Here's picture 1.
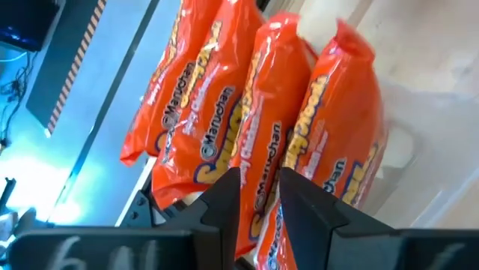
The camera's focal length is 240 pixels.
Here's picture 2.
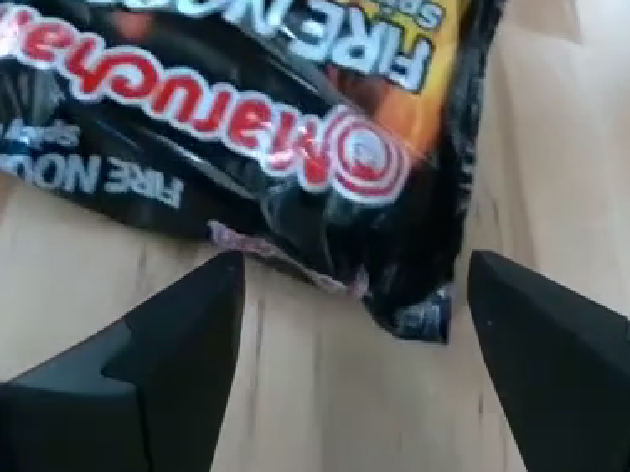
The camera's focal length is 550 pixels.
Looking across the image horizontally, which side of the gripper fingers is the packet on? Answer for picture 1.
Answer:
left
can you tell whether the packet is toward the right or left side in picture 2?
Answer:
left
